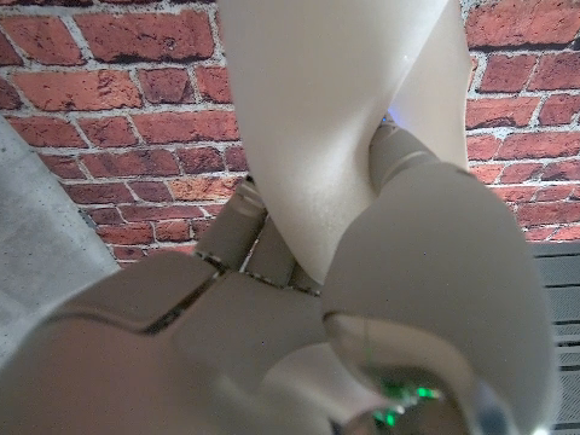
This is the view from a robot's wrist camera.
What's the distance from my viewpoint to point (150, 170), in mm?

Looks like 624 millimeters.

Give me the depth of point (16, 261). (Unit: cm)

64.6 centimeters, roughly.

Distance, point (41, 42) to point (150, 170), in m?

Roughly 0.227 meters.

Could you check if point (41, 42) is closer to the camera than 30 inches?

yes

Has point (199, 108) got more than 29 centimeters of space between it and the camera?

yes

